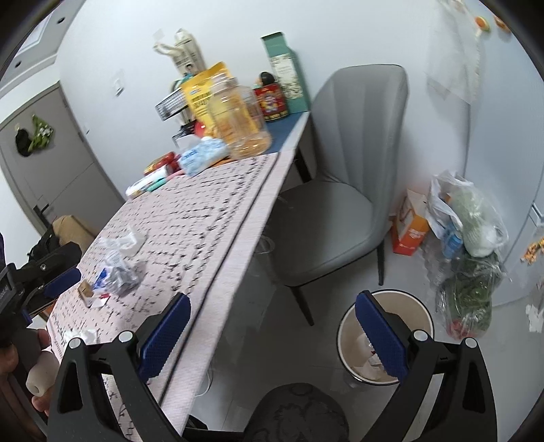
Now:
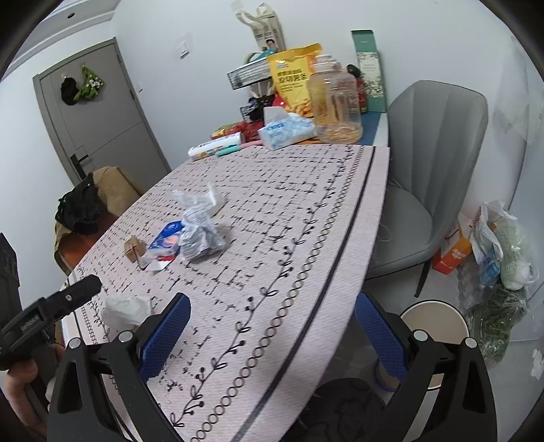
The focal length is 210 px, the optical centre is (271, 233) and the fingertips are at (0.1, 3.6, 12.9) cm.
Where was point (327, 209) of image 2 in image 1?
[215, 231]
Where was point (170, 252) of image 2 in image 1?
[106, 290]
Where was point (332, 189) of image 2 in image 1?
[225, 209]
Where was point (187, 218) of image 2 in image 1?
[107, 261]
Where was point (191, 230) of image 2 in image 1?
[109, 271]
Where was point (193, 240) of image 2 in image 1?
[113, 279]
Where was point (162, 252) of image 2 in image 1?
[101, 291]
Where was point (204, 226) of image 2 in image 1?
[118, 266]
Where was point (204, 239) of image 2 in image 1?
[119, 277]
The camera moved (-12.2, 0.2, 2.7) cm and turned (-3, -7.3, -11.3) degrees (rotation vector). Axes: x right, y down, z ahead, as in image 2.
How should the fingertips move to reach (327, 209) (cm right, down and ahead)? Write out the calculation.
Match in image 1: (215, 231)
Lens distortion: small
Corrected for the turn = (215, 231) rotated by (3, 7.3, 11.3) degrees = (245, 212)
Disparity in x = 245 - 327 = -82 px
Pixels from centre = 245 - 271 = -26 px
Depth = (focal length * move right - pixels from centre * move ahead) / disparity = (210 * (-12.2) - (-26) * 2.7) / (-82) = (-2562 - (-70.2)) / (-82) = -2491.8 / (-82) = 30.4 cm
Right of the camera ≈ 8.3 cm
Down from the camera ≈ -3.6 cm
From the fingertips = (right, down, depth) - fingertips = (8.3, -3.6, 30.4) - (0.1, 3.6, 12.9) = (8.2, -7.2, 17.5) cm
Between the fingers? no
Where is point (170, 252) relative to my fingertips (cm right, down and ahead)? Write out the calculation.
Match in image 1: (106, 290)
Lens distortion: too large to triangulate
Estimated depth ≈ 30.2 cm
Right of the camera ≈ -16.1 cm
Down from the camera ≈ 3.0 cm
From the fingertips = (right, down, depth) - fingertips = (-16.1, 3.0, 30.2) - (0.1, 3.6, 12.9) = (-16.2, -0.6, 17.3) cm
Between the fingers? no
